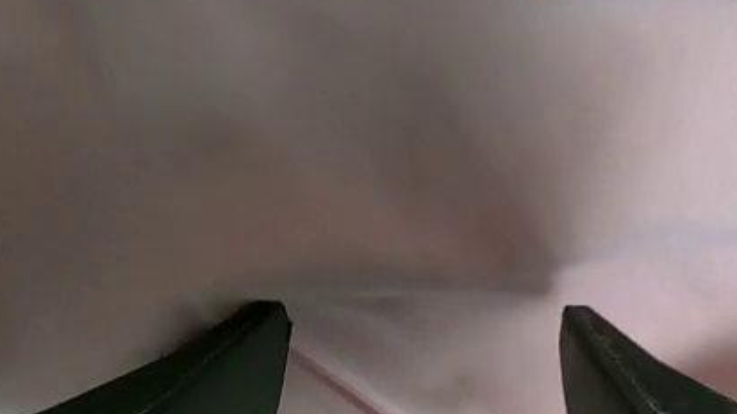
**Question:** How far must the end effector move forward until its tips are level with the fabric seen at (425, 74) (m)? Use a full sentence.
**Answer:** The forward offset of the fabric seen at (425, 74) from the gripper's fingertips along the tool axis is 0.016 meters.

